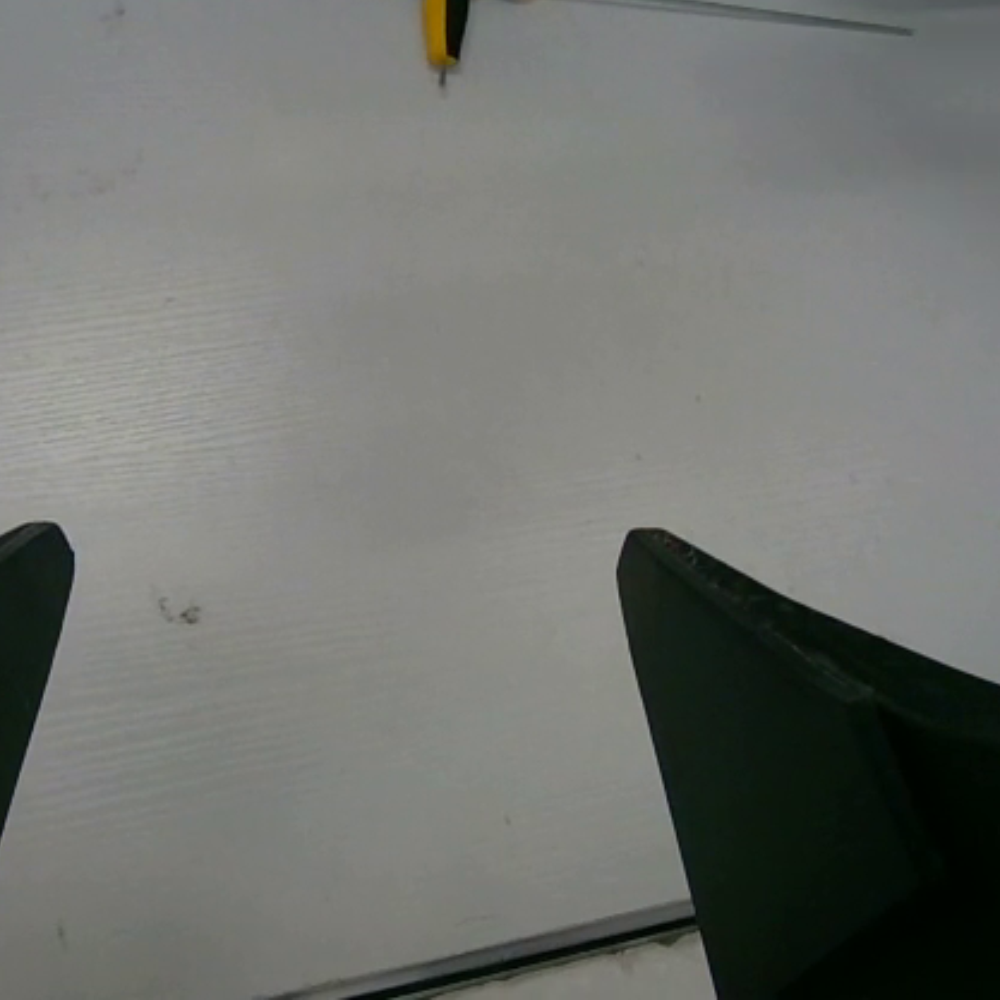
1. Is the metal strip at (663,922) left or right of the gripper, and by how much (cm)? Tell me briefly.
Something like 11.2 cm right.
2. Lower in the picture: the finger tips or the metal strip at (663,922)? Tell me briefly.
In the picture, the metal strip at (663,922) appears lower than the finger tips.
